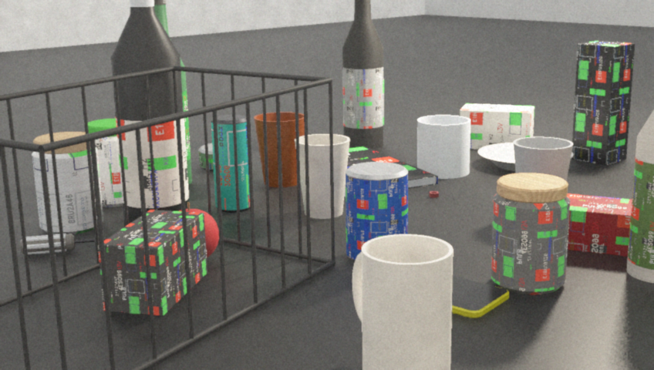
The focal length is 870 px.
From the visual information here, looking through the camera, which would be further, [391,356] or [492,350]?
[492,350]

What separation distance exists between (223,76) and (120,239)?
175.6cm

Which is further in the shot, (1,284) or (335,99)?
(335,99)

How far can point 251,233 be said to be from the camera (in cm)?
88.1

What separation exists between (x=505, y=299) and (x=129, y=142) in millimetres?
514

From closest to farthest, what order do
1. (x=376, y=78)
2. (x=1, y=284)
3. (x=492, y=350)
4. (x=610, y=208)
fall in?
(x=492, y=350)
(x=1, y=284)
(x=610, y=208)
(x=376, y=78)

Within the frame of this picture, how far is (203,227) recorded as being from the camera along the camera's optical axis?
0.99 metres

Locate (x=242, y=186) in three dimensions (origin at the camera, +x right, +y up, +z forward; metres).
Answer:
(-0.120, -0.003, 1.232)

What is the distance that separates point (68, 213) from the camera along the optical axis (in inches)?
44.96

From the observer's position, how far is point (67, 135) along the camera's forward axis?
46.02 inches

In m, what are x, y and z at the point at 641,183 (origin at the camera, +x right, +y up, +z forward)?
(0.342, 0.002, 0.944)

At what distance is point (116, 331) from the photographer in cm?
85.5

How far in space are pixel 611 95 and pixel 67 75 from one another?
1813 millimetres

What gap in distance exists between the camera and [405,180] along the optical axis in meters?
1.01

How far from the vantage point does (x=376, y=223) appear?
1004 mm

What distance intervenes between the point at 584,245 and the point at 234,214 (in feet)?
1.57

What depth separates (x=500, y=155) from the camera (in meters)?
1.52

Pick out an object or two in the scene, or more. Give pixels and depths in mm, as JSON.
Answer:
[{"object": "bottle", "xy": [140, 55], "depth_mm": 1080}, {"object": "can", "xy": [375, 203], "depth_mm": 998}, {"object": "box", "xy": [602, 102], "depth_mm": 1451}, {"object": "mug", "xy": [443, 146], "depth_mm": 1390}]
